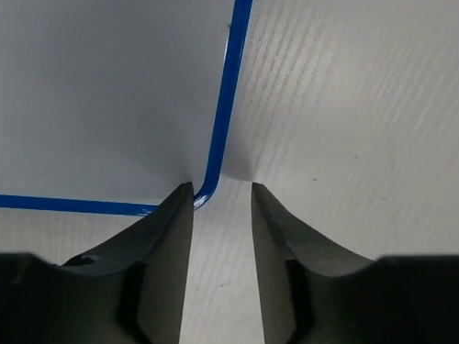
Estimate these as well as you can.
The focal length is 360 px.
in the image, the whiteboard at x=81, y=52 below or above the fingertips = above
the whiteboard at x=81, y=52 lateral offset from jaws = left by 2.0 inches
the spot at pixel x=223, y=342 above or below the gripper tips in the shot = below
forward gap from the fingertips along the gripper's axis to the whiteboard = 1.1 inches
